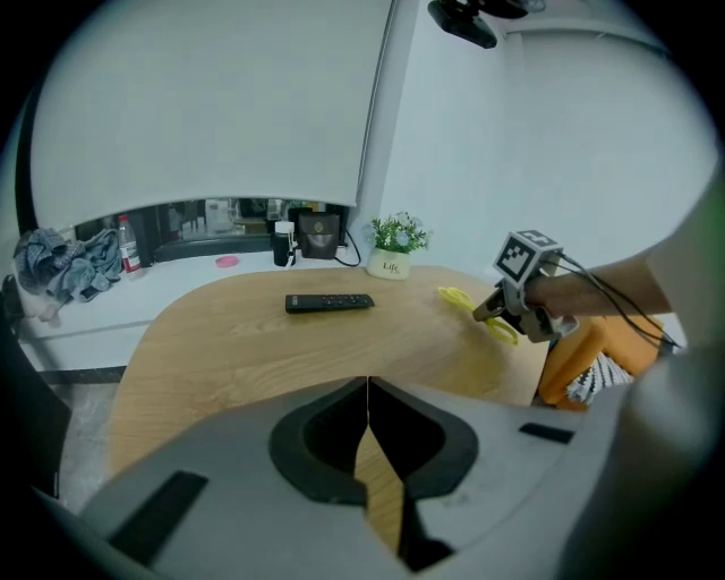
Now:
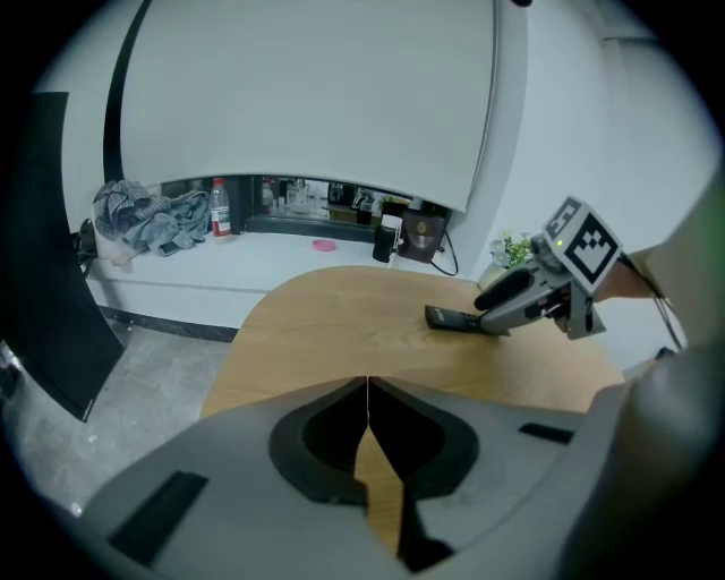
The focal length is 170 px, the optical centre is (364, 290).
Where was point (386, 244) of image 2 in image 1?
[283, 248]
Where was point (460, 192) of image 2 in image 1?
[349, 188]
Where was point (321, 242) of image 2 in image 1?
[223, 259]
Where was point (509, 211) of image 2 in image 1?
[394, 197]
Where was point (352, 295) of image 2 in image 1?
[226, 299]
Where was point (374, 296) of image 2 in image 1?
[246, 297]
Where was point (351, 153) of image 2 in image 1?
[238, 170]
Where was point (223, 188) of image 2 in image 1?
[129, 224]
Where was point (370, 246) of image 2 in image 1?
[270, 253]
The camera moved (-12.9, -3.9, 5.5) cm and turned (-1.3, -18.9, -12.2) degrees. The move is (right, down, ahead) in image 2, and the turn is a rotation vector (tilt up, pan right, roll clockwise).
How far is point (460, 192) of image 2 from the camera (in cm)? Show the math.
Same point in image 1: (349, 188)
Lens distortion: too large to triangulate
Depth ≈ 53.3 cm
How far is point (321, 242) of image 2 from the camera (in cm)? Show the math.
Same point in image 1: (223, 259)
Lens distortion: too large to triangulate
Depth ≈ 62.2 cm
